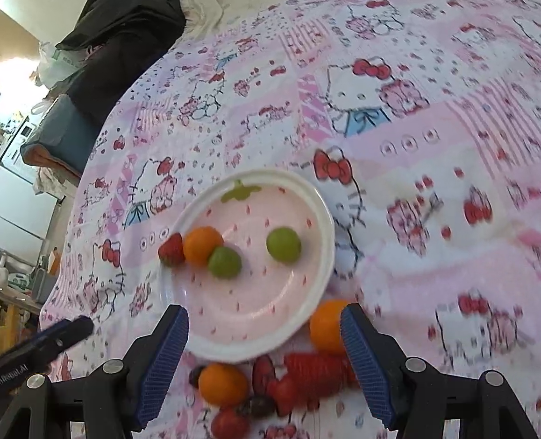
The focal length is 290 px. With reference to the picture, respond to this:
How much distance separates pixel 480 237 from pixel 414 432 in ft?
0.615

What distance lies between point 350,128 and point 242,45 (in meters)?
0.378

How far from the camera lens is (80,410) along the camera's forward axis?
2.18 inches

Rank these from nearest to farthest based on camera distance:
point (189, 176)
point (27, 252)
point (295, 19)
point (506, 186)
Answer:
point (506, 186), point (189, 176), point (295, 19), point (27, 252)

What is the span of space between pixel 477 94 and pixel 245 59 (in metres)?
0.398

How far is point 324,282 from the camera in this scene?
0.215m

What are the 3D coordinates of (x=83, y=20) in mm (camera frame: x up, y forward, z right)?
(874, 814, -789)

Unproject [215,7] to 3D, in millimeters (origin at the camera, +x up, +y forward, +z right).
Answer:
(862, 914, -215)

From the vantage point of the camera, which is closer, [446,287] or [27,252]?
[446,287]

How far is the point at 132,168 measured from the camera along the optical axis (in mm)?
451

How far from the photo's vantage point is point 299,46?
412mm

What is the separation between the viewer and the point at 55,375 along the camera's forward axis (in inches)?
12.36

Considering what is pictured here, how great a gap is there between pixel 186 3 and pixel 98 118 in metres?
0.784

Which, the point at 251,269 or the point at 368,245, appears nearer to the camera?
the point at 368,245

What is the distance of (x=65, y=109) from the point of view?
1.679 ft

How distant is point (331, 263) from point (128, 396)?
0.181 metres

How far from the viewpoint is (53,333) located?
0.522ft

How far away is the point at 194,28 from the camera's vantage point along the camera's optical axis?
823 millimetres

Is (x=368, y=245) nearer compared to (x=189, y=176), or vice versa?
(x=368, y=245)

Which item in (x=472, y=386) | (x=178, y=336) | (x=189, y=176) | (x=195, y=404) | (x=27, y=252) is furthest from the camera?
(x=27, y=252)

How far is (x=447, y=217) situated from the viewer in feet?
0.655

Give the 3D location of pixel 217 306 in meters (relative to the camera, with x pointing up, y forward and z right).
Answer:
(-0.088, 0.282, -0.055)

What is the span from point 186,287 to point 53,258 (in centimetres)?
213.6
